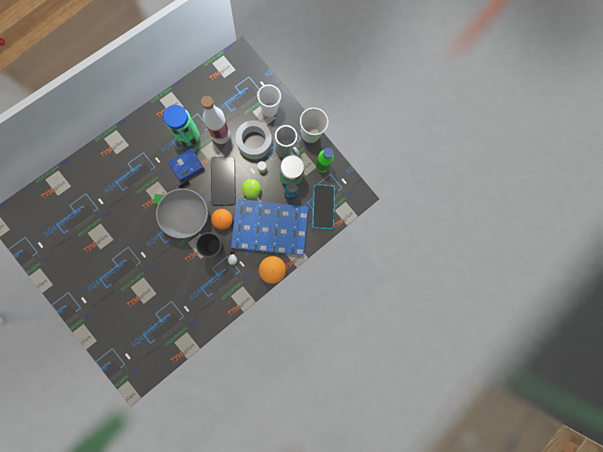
Q1. From the viewpoint of this shot, is the spot at pixel [292, 284] under 2.7 m away? (yes/no)
A1. Yes

Q2. Looking at this photo, would you say the bottle located at [291, 191] is nearer to the camera than the spot at pixel [443, 65]? (yes/no)
A2. Yes

Q3. Please determine whether the spot at pixel [572, 195] is closer to the camera than the jar located at [181, 125]. (yes/no)
A3. No

